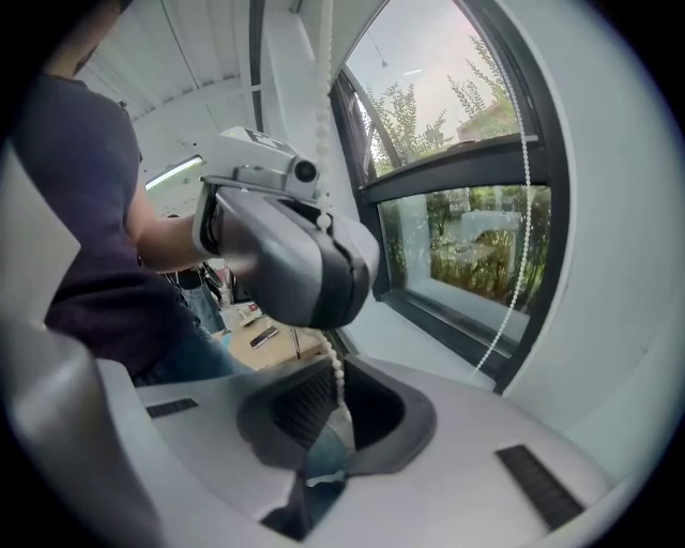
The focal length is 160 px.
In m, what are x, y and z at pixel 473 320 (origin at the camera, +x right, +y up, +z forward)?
(0.570, -0.198, 0.589)

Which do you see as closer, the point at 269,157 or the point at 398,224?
the point at 269,157

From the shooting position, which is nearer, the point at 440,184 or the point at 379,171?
the point at 440,184

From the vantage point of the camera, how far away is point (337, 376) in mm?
80

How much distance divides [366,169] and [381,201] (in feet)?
0.674

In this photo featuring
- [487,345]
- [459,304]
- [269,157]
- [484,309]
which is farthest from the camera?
[459,304]

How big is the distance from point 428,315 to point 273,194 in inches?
31.89

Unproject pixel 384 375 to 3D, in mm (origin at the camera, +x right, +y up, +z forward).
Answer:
(17, -42, 61)

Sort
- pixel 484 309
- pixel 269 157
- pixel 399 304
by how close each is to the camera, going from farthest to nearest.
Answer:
pixel 399 304 > pixel 484 309 > pixel 269 157

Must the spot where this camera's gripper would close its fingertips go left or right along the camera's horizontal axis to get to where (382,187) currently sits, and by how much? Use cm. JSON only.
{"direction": "right", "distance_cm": 16.3}

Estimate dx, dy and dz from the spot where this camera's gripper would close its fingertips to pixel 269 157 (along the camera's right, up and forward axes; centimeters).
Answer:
(-5.8, 15.5, 0.7)

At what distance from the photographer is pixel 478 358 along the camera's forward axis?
44.0 cm

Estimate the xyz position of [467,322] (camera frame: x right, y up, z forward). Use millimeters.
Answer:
(537, -206, 594)

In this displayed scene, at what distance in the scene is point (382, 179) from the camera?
583mm

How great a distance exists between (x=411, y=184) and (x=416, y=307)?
0.596 m

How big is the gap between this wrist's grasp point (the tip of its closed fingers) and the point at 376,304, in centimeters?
88.7

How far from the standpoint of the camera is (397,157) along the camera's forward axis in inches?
27.32

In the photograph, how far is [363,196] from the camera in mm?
750

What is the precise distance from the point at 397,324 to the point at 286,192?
781 mm

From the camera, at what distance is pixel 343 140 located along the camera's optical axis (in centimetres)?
64.6

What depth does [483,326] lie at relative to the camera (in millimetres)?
538

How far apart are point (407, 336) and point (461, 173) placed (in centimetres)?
65.0

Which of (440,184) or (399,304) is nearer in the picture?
(440,184)

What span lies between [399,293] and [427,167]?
0.713 metres

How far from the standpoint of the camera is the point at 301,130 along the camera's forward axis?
582 millimetres

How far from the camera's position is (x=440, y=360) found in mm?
528

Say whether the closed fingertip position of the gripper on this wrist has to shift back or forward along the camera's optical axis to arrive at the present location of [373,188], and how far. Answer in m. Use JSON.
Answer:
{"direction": "forward", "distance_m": 0.560}
